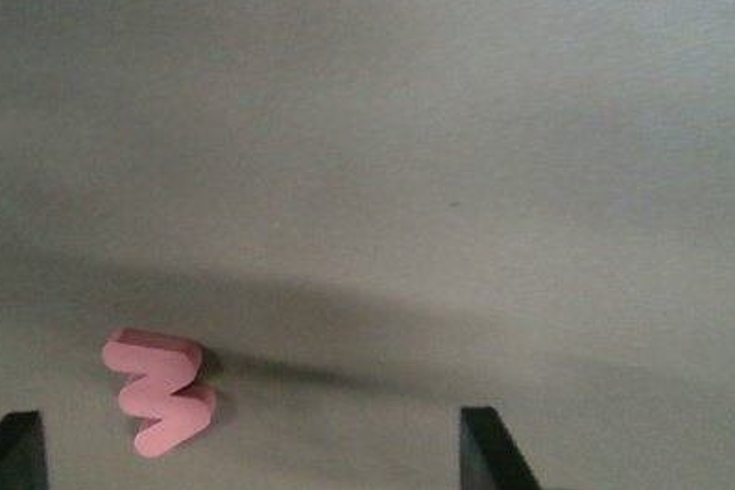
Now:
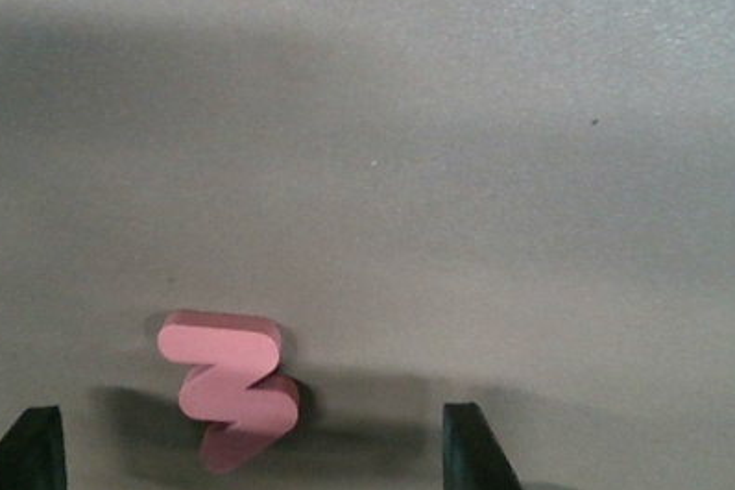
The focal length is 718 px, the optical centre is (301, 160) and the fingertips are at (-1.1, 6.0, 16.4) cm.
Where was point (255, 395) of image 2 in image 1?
[178, 400]
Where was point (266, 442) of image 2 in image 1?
[188, 435]
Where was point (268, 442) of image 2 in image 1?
[190, 435]
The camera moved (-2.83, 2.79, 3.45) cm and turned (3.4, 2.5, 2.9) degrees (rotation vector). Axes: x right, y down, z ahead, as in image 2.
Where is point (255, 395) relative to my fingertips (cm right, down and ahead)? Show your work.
Same point in image 1: (178, 400)
Lens distortion: small
With the camera's turn undone = (178, 400) rotated by (-3.4, -2.5, -2.9) degrees = (156, 458)
Shift in x = 156 - 255 = -99 px
Pixels from centre = 156 - 301 = -145 px
Depth = (focal length × move right - pixels from centre × move ahead) / shift = (718 × (-2.83) - (-145) × 3.45) / (-99) = (-2031.94 - (-500.25)) / (-99) = -1531.69 / (-99) = 15.5 cm
Right of the camera = (x - centre x) × depth / focal length = (255 - 301) × 15.5 / 718 = -1.0 cm
Down from the camera = (y - centre y) × depth / focal length = (395 - 160) × 15.5 / 718 = 5.1 cm
Offset = (right, down, depth) - fingertips = (-1.0, 5.1, 15.5) - (-1.1, 6.0, 16.4) = (0.1, -0.9, -0.9) cm
Would the fingertips close on that exact spot? yes
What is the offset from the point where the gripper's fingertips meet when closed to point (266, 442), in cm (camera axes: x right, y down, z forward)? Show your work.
Same point in image 1: (188, 435)
Lens distortion: small
With the camera's turn undone = (188, 435) rotated by (-3.4, -2.5, -2.9) degrees = (168, 494)
Shift in x = 168 - 266 = -98 px
Pixels from centre = 168 - 301 = -133 px
Depth = (focal length × move right - pixels from centre × move ahead) / shift = (718 × (-2.83) - (-133) × 3.45) / (-98) = (-2031.94 - (-458.85)) / (-98) = -1573.09 / (-98) = 16.1 cm
Right of the camera = (x - centre x) × depth / focal length = (266 - 301) × 16.1 / 718 = -0.8 cm
Down from the camera = (y - centre y) × depth / focal length = (442 - 160) × 16.1 / 718 = 6.3 cm
Offset = (right, down, depth) - fingertips = (-0.8, 6.3, 16.1) - (-1.1, 6.0, 16.4) = (0.3, 0.3, -0.3) cm
Would the fingertips close on that exact spot? yes
